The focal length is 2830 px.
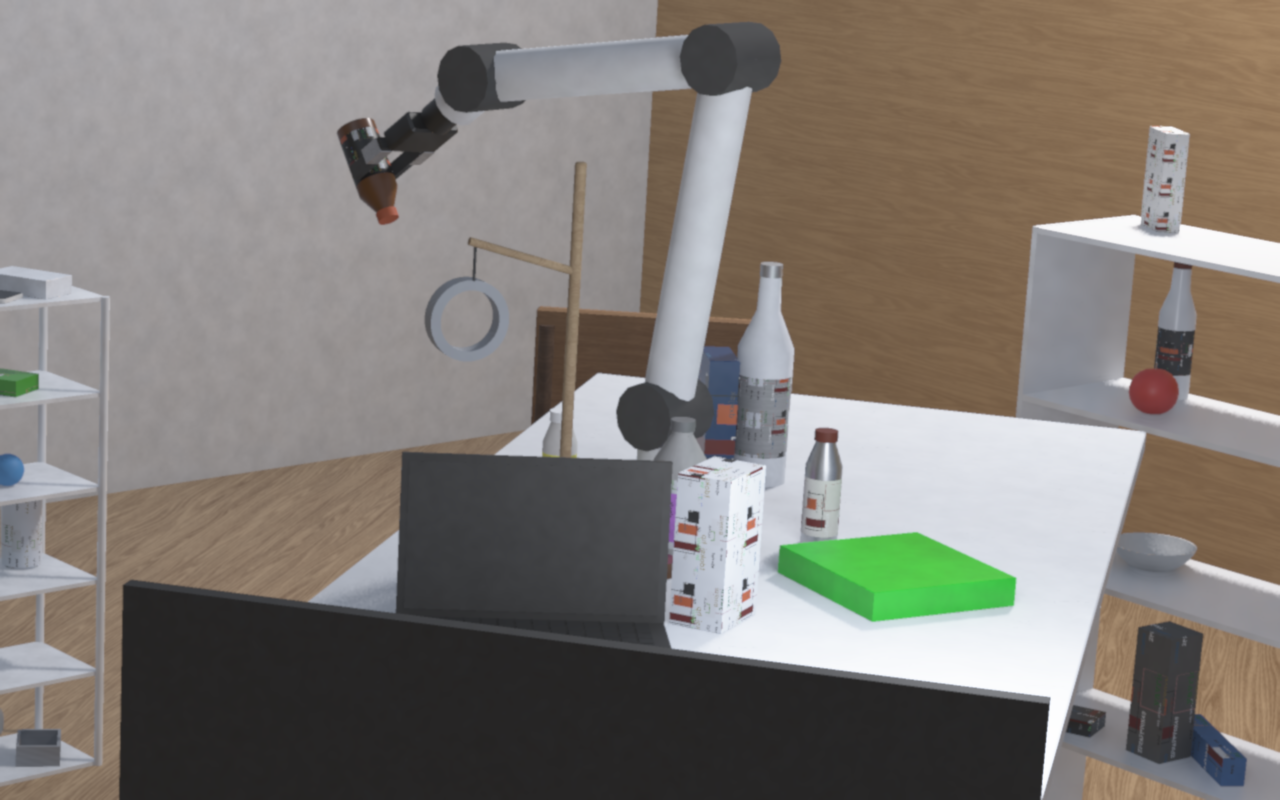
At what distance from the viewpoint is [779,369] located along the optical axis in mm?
3812

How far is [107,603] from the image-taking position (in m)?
6.00

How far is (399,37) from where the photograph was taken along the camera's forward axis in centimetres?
718.9

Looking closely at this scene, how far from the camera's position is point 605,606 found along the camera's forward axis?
3.16 m

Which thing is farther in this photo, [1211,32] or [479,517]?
[1211,32]

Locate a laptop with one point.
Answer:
(536,543)

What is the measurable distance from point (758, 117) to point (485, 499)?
4.51 meters

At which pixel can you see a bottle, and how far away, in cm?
(822, 488), 354.0 cm

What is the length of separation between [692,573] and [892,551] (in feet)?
1.14

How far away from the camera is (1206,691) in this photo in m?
5.85

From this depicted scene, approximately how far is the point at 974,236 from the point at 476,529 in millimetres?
4057

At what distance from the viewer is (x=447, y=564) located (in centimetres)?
314.1

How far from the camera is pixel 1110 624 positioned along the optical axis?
627.6 cm

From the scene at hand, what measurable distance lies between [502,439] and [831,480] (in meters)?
4.14

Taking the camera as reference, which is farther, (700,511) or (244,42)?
(244,42)

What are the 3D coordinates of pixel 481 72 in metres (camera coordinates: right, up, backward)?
(-0.209, 0.432, -3.734)

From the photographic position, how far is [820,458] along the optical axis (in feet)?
11.61

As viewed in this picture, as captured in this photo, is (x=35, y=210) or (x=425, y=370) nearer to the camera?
(x=35, y=210)

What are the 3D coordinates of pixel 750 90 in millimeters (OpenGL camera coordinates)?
(139, 390, -3565)
